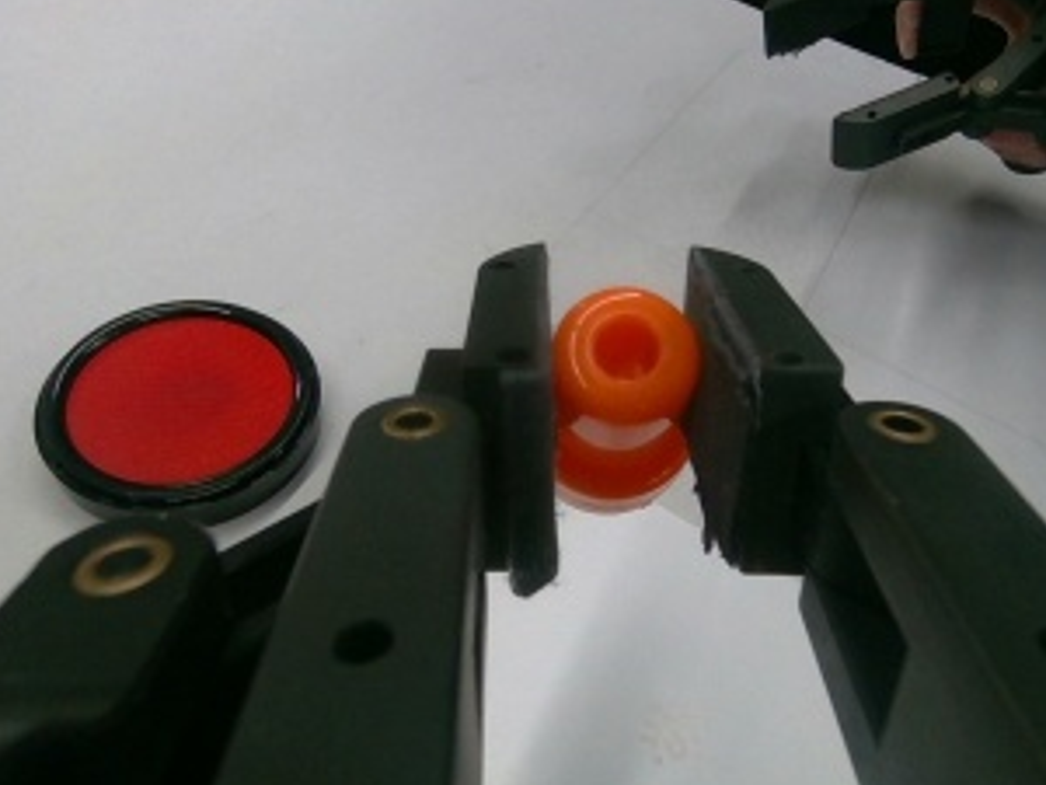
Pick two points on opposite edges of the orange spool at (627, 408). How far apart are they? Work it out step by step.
True size ≈ 3.1 cm
Opposite edges: (627, 287), (627, 507)
Size in pixels = 507 - 287 = 220 px
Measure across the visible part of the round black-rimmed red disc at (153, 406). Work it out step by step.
True size ≈ 6.7 cm
Opposite edges: (41, 395), (315, 422)
Size in pixels = √((315 - 41)² + (422 - 395)²) = 275 px
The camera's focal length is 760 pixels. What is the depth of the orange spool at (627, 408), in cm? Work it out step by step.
Distance from the camera = focal length × true size / size in pixels = 760 × 3.1 / 220 = 10.7 cm
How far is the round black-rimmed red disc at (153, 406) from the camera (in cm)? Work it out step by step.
Distance from the camera = focal length × true size / size in pixels = 760 × 6.7 / 275 = 18.5 cm
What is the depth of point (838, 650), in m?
0.077
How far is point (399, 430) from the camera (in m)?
0.077
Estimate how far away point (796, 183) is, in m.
0.342
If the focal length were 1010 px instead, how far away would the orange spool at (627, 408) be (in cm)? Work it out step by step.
Distance from the camera = focal length × true size / size in pixels = 1010 × 3.1 / 220 = 14.2 cm
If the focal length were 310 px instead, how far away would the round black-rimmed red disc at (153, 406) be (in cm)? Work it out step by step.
Distance from the camera = focal length × true size / size in pixels = 310 × 6.7 / 275 = 7.6 cm
